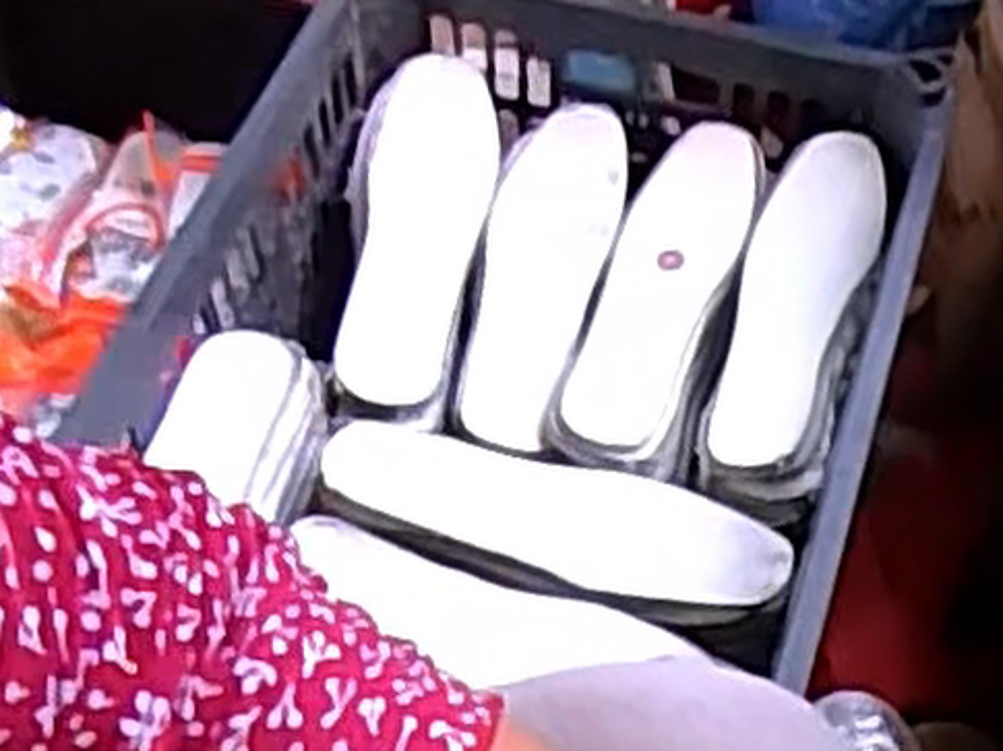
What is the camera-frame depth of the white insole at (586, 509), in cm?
76.8
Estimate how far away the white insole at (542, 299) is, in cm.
84.7
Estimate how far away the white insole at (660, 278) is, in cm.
83.1
